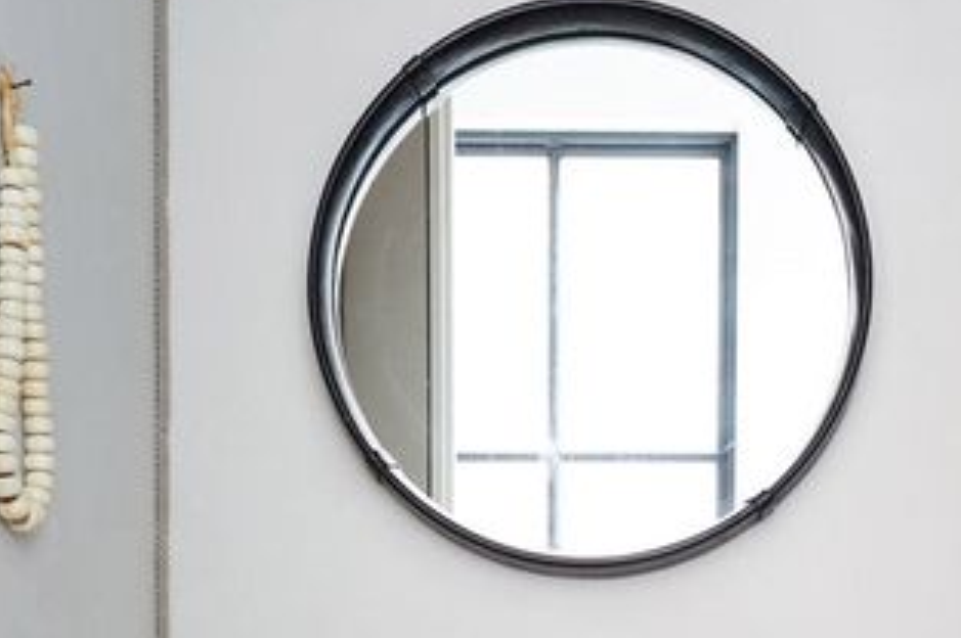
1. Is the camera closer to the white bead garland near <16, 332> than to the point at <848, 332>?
yes
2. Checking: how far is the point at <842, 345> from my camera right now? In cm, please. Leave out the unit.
259.3
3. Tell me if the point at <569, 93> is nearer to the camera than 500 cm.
yes
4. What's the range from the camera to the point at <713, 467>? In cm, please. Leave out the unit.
259.8
